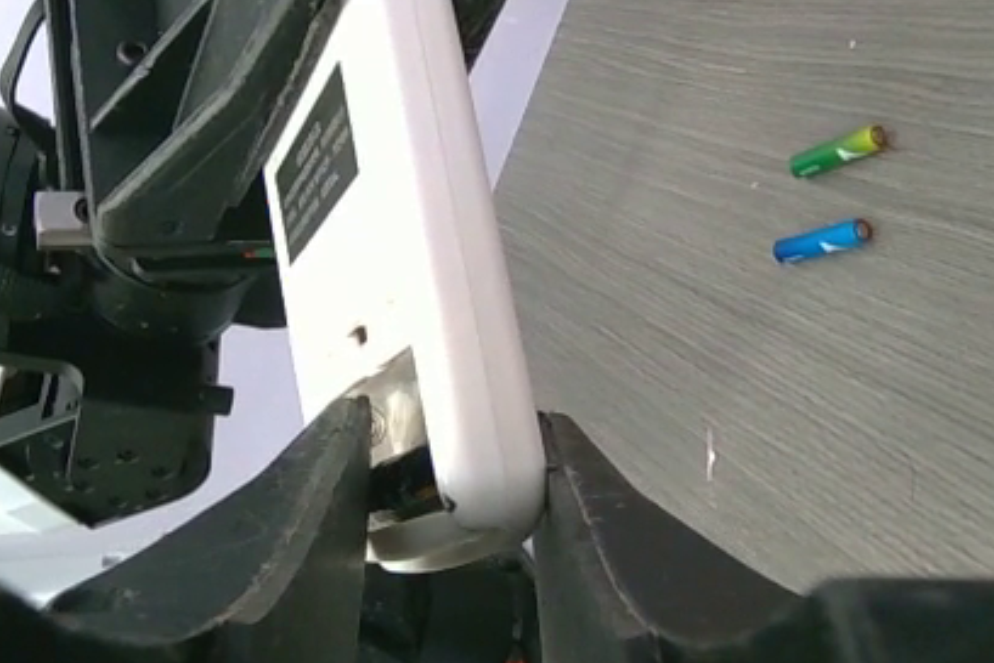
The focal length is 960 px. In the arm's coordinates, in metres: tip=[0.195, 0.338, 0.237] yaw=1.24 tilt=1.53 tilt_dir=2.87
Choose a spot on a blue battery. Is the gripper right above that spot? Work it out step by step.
Blue battery: pixel (844, 236)
Spot straight below the gripper: (450, 429)
Error right in the image ≈ -0.057 m (as if seen from straight overhead; perspective puts the point's pixel right of the landing spot)
Error up in the image ≈ 0.167 m
Image right, in the arm's axes = (cos(yaw), sin(yaw)) = (cos(1.24), sin(1.24)) = (0.325, 0.946)
Image up, in the arm's axes = (-sin(yaw), cos(yaw)) = (-0.946, 0.325)
Move = error right × image right + error up × image up = -0.057 × (0.325, 0.946) + 0.167 × (-0.946, 0.325) = (-0.177, 0.000) m
New position = tip + move = (0.195, 0.338) + (-0.177, 0.000) = (0.018, 0.338) m
Length of the move = √((-0.177)² + 0.000²) = 0.177 m
Lined up (within 0.02 m)? 0.177 ≥ 0.02, so no
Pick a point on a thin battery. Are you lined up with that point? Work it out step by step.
Thin battery: pixel (861, 144)
Spot straight below the gripper: (450, 429)
Error right in the image ≈ -0.038 m (as if seen from straight overhead; perspective puts the point's pixel right of the landing spot)
Error up in the image ≈ 0.200 m
Image right, in the arm's axes = (cos(yaw), sin(yaw)) = (cos(1.24), sin(1.24)) = (0.325, 0.946)
Image up, in the arm's axes = (-sin(yaw), cos(yaw)) = (-0.946, 0.325)
Move = error right × image right + error up × image up = -0.038 × (0.325, 0.946) + 0.200 × (-0.946, 0.325) = (-0.202, 0.029) m
New position = tip + move = (0.195, 0.338) + (-0.202, 0.029) = (-0.007, 0.367) m
Length of the move = √((-0.202)² + 0.029²) = 0.204 m
Lined up (within 0.02 m)? 0.204 ≥ 0.02, so no
